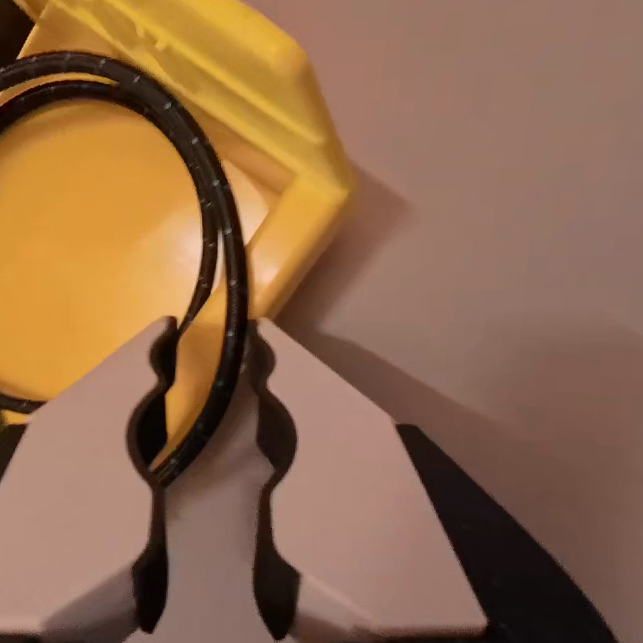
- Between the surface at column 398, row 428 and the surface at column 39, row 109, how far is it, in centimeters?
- 19.9 centimeters.
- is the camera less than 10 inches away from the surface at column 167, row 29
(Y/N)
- Y.
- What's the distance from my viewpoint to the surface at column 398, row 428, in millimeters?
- 99 millimeters.
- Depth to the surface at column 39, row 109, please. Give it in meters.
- 0.206 meters.
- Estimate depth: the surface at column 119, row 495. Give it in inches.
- 2.9 inches.
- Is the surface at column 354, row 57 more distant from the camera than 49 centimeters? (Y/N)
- N.
